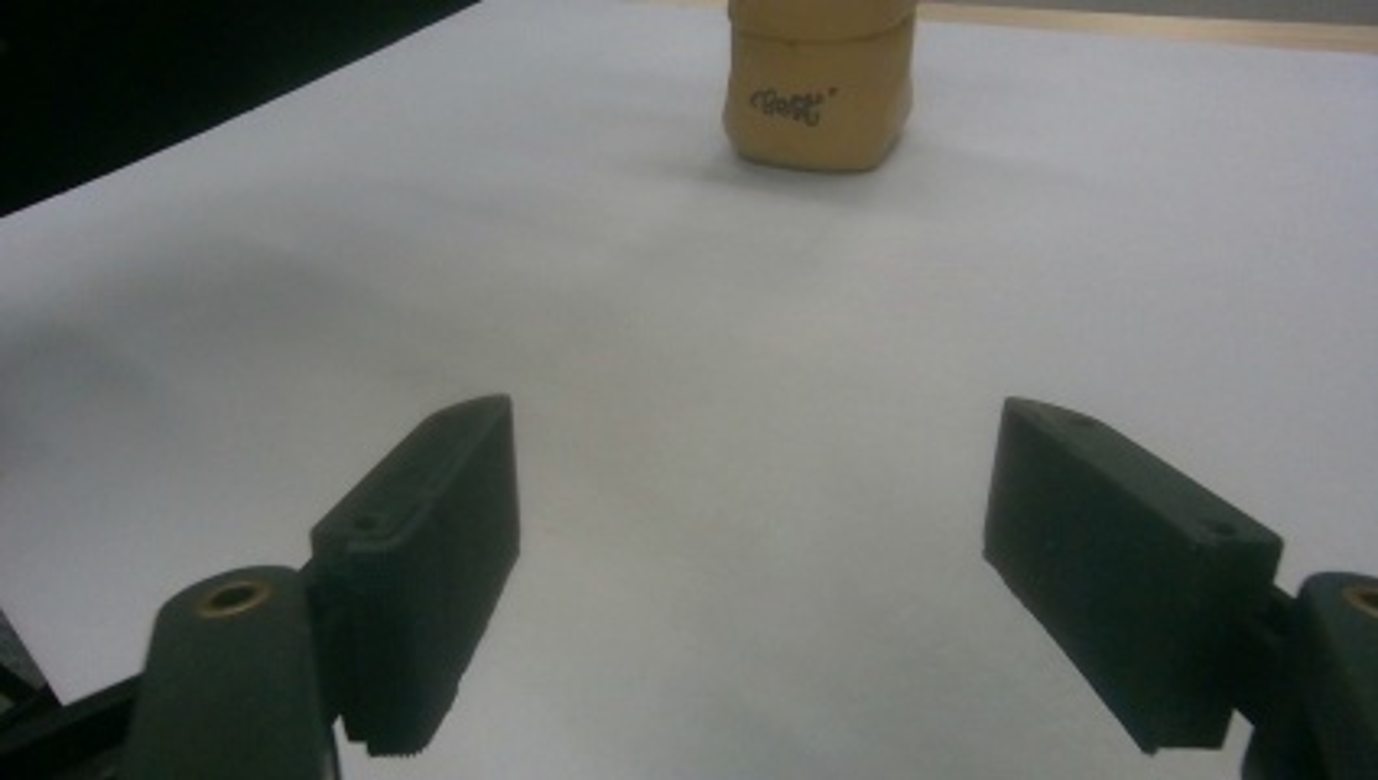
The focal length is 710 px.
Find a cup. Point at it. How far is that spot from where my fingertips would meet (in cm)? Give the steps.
Where the fingertips would meet: at (743, 431), depth ≈ 11.2 cm
Cup: at (814, 73), depth ≈ 28.1 cm
Ahead = object depth − fingertip depth = 28.1 − 11.2 = 16.9 cm
Right of the fingertips ≈ 4.2 cm
Down from the fingertips ≈ -13.3 cm
Straight-line distance = √(ahead² + right² + down²) = √(16.9² + 4.2² + (-13.3)²) = 21.9 cm
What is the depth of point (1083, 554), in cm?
7.9
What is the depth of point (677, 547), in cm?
18.6
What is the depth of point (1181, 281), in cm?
23.4
